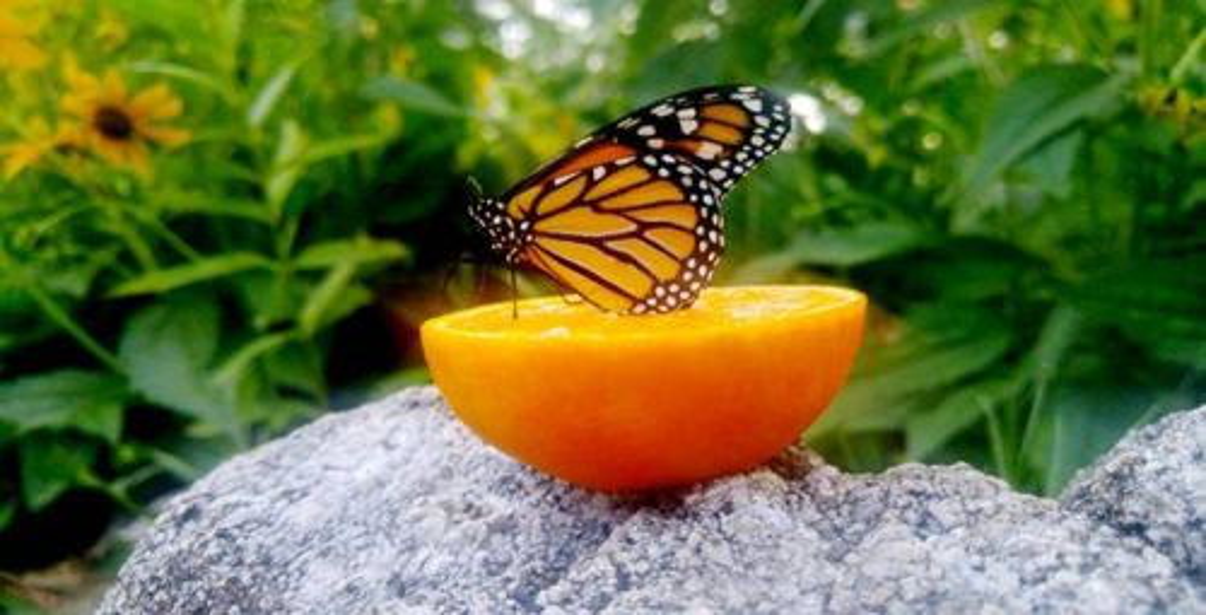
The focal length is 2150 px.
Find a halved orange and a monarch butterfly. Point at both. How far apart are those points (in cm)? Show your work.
Halved orange: at (650, 379), depth ~ 33.0 cm
Monarch butterfly: at (637, 198), depth ~ 38.2 cm
Difference across the image ~ 3.0 cm
Depth difference = 38.2 - 33.0 = 5.2 cm
Distance = sqrt(difference across the image**2 + depth difference**2) = sqrt(3.0**2 + 5.2**2) = 6.0 cm
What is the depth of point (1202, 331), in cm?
42.4
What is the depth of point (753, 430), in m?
0.34
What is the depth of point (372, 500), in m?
0.38
